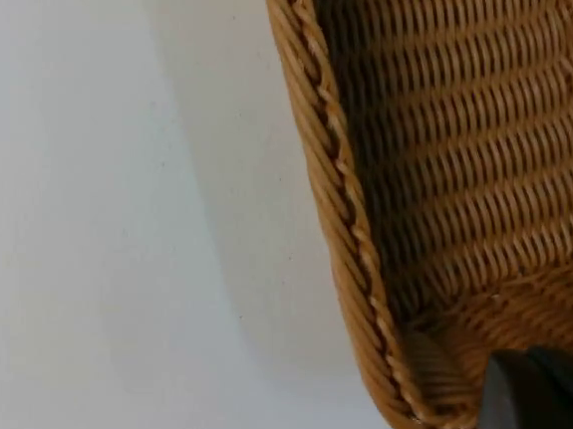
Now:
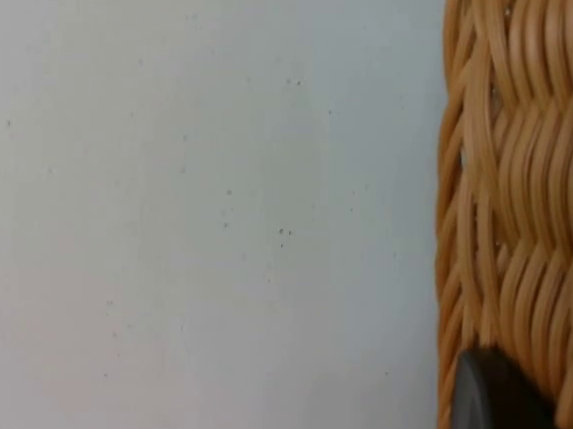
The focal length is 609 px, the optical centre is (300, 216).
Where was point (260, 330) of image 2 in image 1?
[286, 113]
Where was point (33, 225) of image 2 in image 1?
[73, 47]
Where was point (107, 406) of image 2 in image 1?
[169, 186]
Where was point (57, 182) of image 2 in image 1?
[83, 10]
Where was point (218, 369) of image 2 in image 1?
[257, 150]
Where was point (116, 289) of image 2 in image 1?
[152, 90]
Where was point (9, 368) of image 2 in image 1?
[83, 160]
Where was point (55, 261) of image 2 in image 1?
[98, 73]
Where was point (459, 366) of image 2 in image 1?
on the gripper
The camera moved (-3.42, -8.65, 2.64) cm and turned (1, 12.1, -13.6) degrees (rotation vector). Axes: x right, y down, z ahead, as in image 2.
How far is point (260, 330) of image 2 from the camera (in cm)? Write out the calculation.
Same point in image 1: (286, 113)
Lens distortion: small
With the camera's turn undone = (286, 113) rotated by (-1, -12.1, 13.6) degrees = (180, 106)
Shift in y = 106 - 330 = -224 px
Pixels from centre = 106 - 216 = -110 px
Depth = (focal length * move down - pixels from centre * move ahead) / shift = (609 * (-8.65) - (-110) * 2.64) / (-224) = (-5267.85 - (-290.4)) / (-224) = -4977.45 / (-224) = 22.2 cm
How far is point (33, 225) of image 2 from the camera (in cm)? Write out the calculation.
Same point in image 1: (73, 47)
Lens distortion: small
With the camera's turn undone = (73, 47) rotated by (-1, -12.1, 13.6) degrees = (-33, -28)
Shift in y = -28 - 225 = -253 px
Pixels from centre = -28 - 216 = -244 px
Depth = (focal length * move down - pixels from centre * move ahead) / shift = (609 * (-8.65) - (-244) * 2.64) / (-253) = (-5267.85 - (-644.16)) / (-253) = -4623.69 / (-253) = 18.3 cm
